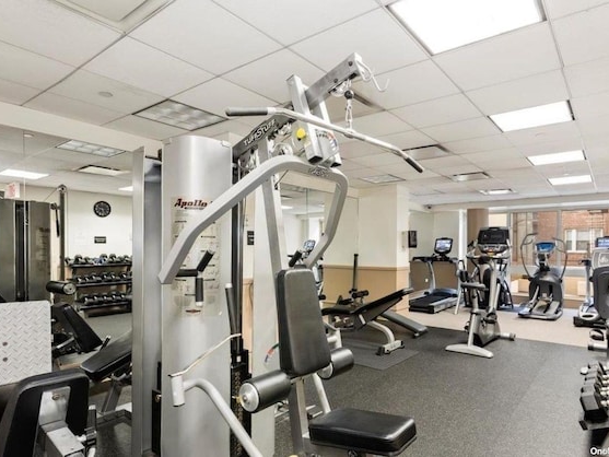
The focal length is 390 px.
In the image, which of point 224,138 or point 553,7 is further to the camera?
point 224,138

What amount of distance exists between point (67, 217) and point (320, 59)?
9.32 feet

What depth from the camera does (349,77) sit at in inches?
66.4

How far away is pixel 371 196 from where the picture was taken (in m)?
8.44

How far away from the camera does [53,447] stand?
92cm

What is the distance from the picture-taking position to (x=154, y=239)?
2381 millimetres

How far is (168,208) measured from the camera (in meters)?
2.17

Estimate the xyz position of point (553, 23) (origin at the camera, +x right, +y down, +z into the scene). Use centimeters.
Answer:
(143, -118, 225)

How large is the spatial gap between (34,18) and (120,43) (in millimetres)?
450

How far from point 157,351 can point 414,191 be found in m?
7.78

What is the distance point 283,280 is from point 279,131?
82 centimetres

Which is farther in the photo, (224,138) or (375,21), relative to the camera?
(224,138)

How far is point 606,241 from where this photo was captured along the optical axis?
733 cm

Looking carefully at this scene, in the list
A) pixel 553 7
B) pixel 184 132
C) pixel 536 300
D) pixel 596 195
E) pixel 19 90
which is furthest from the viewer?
pixel 596 195

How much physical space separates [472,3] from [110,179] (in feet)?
12.2

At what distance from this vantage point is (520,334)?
5975 mm

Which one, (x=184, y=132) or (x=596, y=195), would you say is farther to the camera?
(x=596, y=195)

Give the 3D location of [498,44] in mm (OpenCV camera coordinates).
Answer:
(1230, -1172, 2481)

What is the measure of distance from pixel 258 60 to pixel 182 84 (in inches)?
29.9

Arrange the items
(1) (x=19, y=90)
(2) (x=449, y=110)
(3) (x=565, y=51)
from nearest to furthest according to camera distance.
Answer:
(3) (x=565, y=51)
(1) (x=19, y=90)
(2) (x=449, y=110)

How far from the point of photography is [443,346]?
530 cm

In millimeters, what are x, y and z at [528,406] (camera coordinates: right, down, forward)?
(1888, 1497, 3291)

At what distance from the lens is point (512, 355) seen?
4.78 m
